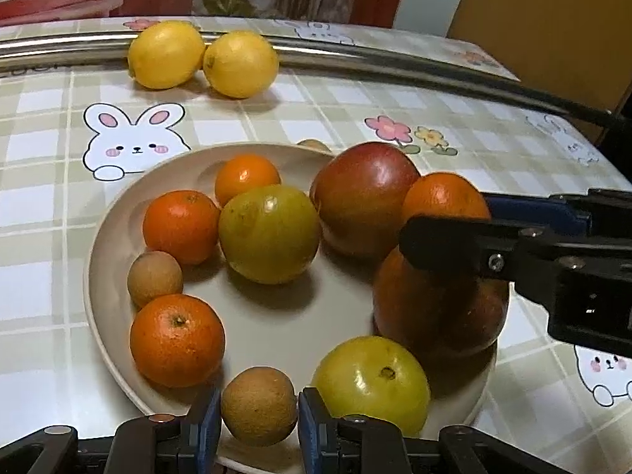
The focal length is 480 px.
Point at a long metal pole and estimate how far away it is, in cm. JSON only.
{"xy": [391, 64], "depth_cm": 42.1}
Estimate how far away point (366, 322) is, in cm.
23.1
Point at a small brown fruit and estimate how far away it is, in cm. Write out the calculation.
Pixel: (154, 279)
Edge pixels: (127, 286), (179, 266)
Size in pixels = sqrt((179 - 127)^2 + (286 - 266)^2) = 56 px
Physical size: about 2.4 cm
Depth = focal length * physical size / size in pixels = 480 * 2.4 / 56 = 20.6 cm
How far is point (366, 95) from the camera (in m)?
0.404
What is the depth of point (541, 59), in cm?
57.9
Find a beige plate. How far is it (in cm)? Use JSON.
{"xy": [111, 244], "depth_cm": 21.1}
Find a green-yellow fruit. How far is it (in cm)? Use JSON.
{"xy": [372, 386], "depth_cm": 16.2}
